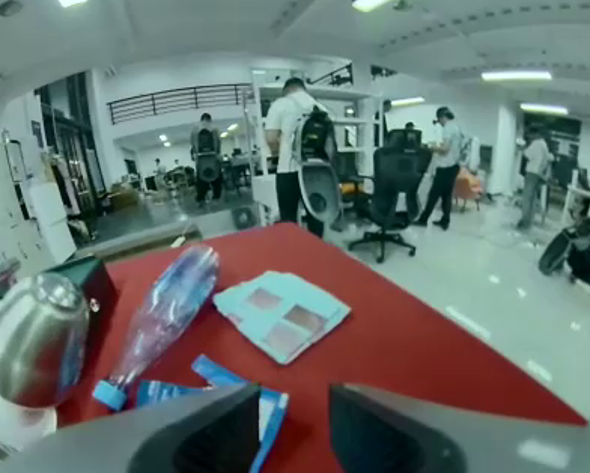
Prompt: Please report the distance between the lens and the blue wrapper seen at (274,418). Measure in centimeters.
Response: It's 13.0 centimeters away.

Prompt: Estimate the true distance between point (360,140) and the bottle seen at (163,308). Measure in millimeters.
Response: ~4280 millimeters

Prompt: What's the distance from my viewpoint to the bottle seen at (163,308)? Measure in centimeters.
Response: Depth: 22.5 centimeters.

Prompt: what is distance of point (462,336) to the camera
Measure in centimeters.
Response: Estimated at 20.5 centimeters.

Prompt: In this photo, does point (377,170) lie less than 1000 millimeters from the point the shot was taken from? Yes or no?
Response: No.

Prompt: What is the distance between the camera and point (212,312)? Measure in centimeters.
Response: 28.4 centimeters or so.

